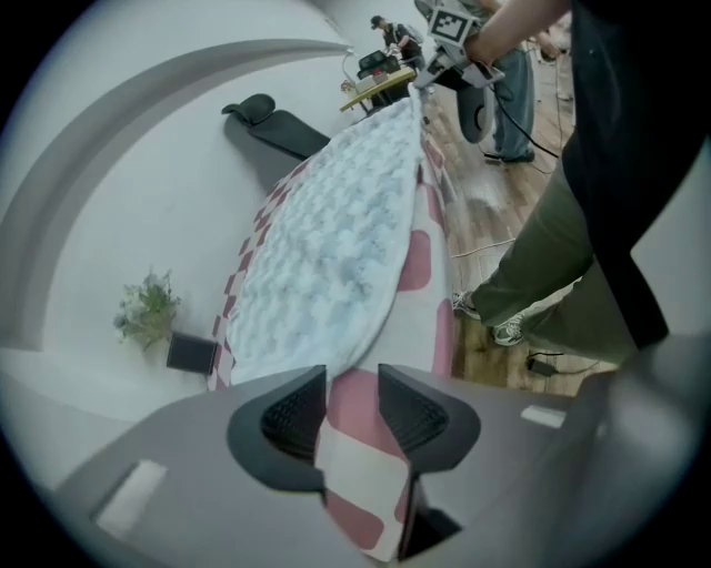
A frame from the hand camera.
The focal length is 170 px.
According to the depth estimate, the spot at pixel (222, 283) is 507 millimeters from the camera.
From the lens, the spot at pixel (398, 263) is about 151 millimeters away.
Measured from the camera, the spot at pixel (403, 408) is 82 millimeters away.
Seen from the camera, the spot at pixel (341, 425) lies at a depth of 130 millimeters.
